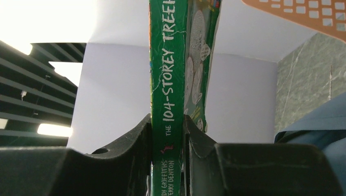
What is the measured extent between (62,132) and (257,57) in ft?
8.061

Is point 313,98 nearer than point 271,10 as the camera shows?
No

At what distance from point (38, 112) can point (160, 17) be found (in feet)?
8.203

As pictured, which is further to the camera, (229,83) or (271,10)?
(229,83)

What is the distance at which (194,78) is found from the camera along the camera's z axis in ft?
0.515

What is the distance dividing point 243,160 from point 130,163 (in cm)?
4.8

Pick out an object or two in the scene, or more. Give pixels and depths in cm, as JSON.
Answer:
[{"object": "bag", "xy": [318, 126], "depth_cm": 24.9}]

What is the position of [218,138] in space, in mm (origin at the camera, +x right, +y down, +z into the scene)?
(174, 168, 726)

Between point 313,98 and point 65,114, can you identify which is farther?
point 65,114

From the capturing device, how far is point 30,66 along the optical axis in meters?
1.906

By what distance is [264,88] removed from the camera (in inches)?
29.50

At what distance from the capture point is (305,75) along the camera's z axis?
54.0 centimetres

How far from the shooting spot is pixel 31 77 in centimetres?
192.6

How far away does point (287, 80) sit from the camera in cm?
64.3

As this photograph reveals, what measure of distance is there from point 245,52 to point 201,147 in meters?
0.746

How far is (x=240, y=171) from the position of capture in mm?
31

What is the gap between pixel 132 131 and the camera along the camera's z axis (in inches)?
4.13

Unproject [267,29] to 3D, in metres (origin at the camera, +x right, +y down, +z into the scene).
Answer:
(0.289, -0.212, 0.553)
